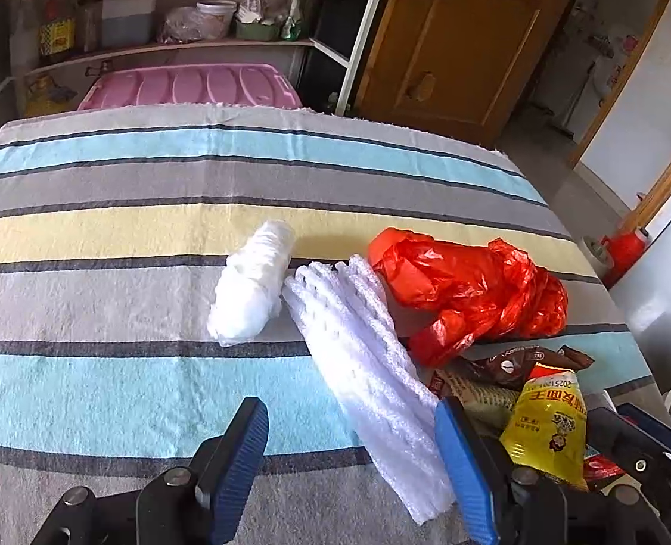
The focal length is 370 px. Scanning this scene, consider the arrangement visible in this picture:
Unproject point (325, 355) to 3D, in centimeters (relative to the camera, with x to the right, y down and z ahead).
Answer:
(-0.4, 3.4, 14.5)

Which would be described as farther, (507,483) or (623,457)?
(623,457)

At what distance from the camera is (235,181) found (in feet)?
0.769

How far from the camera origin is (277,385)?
0.148 meters

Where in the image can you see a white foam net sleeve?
(376, 369)

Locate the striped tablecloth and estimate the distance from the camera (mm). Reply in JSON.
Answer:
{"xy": [61, 274], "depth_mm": 155}

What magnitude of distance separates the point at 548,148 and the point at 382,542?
2880 millimetres

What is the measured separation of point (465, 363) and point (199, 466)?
5.50 inches

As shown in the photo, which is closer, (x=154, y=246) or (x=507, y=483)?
(x=507, y=483)

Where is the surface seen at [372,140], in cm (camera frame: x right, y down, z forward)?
(3.3, -12.2, 32.2)

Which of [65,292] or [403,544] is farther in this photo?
[65,292]

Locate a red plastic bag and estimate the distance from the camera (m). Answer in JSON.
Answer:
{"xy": [472, 292], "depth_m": 0.151}

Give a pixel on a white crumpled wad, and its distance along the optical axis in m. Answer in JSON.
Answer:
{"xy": [251, 286], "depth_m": 0.146}

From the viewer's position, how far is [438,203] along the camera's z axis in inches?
10.87

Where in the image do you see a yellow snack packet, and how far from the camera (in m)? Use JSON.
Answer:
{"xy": [546, 429], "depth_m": 0.122}

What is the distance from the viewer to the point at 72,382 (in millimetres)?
122

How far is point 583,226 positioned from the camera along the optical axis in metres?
1.581

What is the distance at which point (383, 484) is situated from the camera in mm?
127

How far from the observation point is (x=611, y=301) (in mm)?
259

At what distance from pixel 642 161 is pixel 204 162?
2.630 metres

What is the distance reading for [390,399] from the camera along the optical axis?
130 millimetres

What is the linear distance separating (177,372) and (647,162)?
8.829 ft
